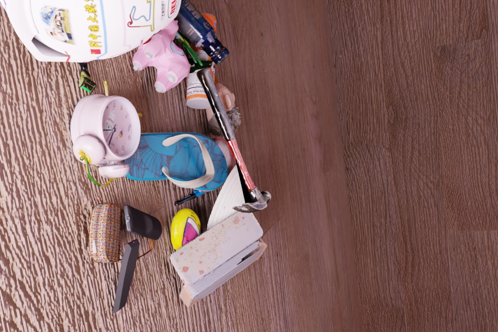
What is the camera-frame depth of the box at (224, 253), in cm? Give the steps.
Edge pixels: (181, 279), (261, 227)
Real span parallel to the image plane: about 20.1 cm
Span in the image = sqrt((261 - 181)^2 + (279 - 227)^2) = 95 px
Focal length: about 450 px
Distance = focal length * real span / span in the image = 450 * 20.1 / 95 = 95.2 cm
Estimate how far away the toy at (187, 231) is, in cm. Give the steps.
Edge pixels: (180, 209), (180, 247)
Real span parallel to the image plane: about 8.0 cm
Span in the image = 247 - 209 = 38 px
Distance = focal length * real span / span in the image = 450 * 8.0 / 38 = 94.7 cm
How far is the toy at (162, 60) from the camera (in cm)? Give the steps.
Edge pixels: (132, 64), (178, 28)
Real span parallel to the image plane: about 11.3 cm
Span in the image = sqrt((178 - 132)^2 + (64 - 28)^2) = 58 px
Distance = focal length * real span / span in the image = 450 * 11.3 / 58 = 87.7 cm
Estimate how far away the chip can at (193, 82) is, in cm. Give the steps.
Edge pixels: (205, 13), (197, 109)
Real span parallel to the image plane: about 22.1 cm
Span in the image = sqrt((205 - 197)^2 + (109 - 13)^2) = 96 px
Distance = focal length * real span / span in the image = 450 * 22.1 / 96 = 103.6 cm
